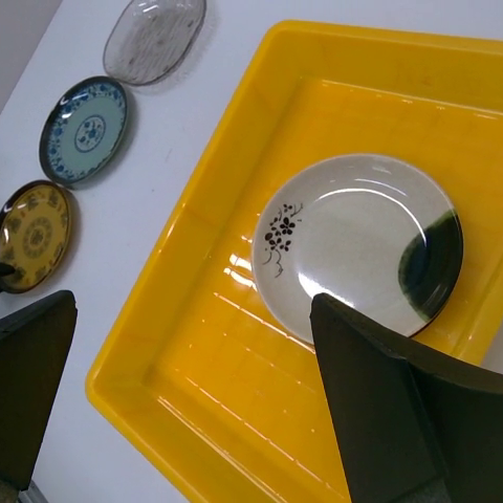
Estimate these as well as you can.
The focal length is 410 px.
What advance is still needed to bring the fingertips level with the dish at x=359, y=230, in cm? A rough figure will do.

14

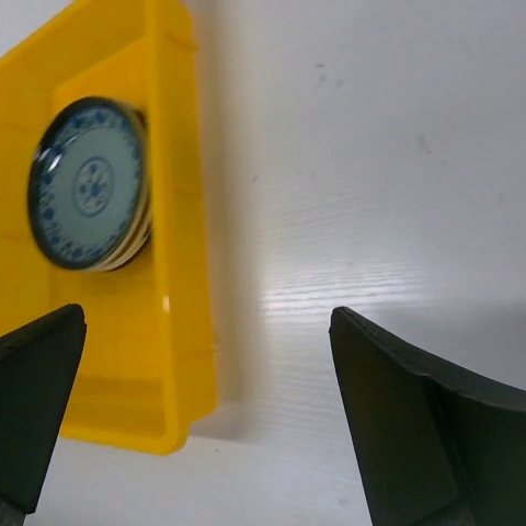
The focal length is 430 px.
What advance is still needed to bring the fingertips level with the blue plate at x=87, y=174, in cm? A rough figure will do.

22

